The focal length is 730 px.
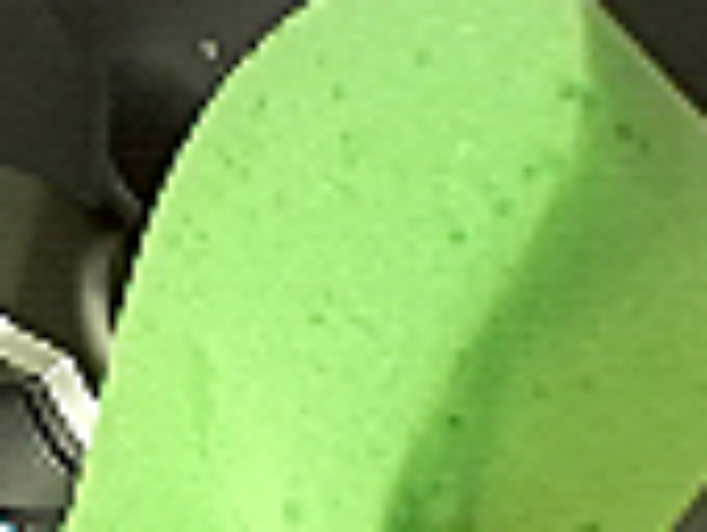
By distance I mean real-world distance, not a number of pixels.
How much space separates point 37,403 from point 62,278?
43 millimetres

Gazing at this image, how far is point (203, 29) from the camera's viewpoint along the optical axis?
28.1 cm

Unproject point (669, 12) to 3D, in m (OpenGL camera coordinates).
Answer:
(0.088, 0.072, -0.233)

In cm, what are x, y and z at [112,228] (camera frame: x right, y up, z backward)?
(-9.0, 1.4, -26.2)

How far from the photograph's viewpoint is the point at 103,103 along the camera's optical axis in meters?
0.283

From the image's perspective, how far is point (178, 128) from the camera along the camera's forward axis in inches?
11.10

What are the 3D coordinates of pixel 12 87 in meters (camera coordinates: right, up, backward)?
(-0.165, 0.088, -0.337)

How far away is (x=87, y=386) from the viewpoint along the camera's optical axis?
0.223 m

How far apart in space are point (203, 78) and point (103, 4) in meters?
0.062

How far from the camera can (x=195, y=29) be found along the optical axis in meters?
0.282

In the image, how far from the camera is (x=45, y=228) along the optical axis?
0.243 m

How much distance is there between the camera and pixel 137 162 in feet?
0.868

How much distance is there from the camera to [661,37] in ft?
0.773

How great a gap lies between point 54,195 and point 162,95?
0.059 m

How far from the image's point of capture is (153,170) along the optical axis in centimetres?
26.8

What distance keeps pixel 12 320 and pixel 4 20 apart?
0.190 m
